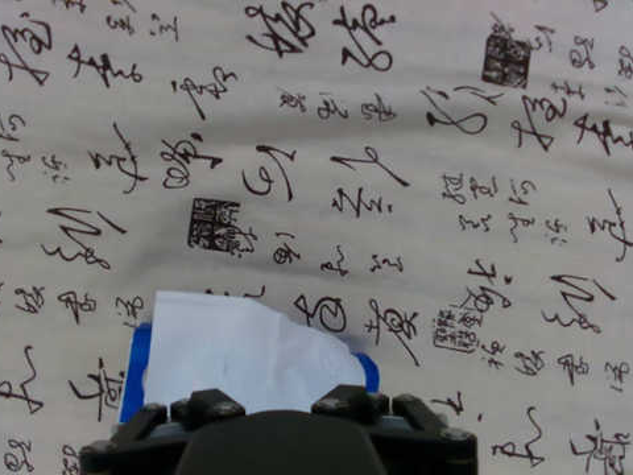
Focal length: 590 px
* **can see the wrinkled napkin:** yes
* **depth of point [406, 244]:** 0.377 m
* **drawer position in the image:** drawer not visible
